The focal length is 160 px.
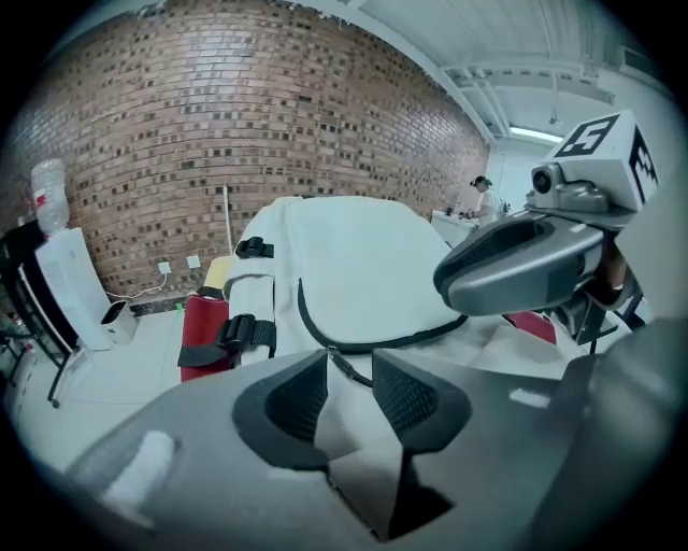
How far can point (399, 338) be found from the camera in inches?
5.52

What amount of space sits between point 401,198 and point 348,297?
1775 millimetres

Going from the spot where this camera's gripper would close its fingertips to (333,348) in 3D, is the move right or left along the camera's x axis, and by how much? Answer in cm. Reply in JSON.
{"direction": "left", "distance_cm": 2.0}

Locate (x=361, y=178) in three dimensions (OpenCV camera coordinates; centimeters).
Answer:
(12.5, -80.2, 129.2)

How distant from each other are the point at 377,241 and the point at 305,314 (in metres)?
0.144

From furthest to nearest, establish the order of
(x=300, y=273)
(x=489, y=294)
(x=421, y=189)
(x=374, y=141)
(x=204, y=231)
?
(x=421, y=189) → (x=374, y=141) → (x=204, y=231) → (x=300, y=273) → (x=489, y=294)

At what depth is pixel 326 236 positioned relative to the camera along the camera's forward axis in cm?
22.1

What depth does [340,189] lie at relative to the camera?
1.255 m

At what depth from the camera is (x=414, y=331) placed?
0.477 ft

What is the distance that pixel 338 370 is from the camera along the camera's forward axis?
127mm

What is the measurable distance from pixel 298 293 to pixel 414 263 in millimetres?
154

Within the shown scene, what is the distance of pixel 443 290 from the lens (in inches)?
3.58

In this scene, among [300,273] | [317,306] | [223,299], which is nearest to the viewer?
[317,306]

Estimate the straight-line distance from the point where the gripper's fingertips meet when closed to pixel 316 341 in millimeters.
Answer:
45

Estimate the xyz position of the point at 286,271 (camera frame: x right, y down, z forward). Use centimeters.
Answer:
(-7.1, 0.1, 18.2)

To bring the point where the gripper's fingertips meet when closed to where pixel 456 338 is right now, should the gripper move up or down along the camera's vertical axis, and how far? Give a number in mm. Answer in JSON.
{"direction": "down", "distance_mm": 21}

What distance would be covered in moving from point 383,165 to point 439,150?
0.962m

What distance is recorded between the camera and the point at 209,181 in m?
0.755

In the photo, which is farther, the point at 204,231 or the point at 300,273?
the point at 204,231

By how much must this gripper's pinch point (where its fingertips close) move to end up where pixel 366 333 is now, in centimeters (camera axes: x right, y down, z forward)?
(0.9, 0.3, 3.1)

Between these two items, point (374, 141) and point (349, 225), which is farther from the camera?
point (374, 141)

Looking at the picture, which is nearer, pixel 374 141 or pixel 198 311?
pixel 198 311

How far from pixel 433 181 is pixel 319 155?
150.3 cm

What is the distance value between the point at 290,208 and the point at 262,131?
1029 millimetres

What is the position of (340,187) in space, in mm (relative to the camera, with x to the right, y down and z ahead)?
(-58, -680, 1245)

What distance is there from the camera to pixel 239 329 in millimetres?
116

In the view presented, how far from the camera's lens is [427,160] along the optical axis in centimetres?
154.7
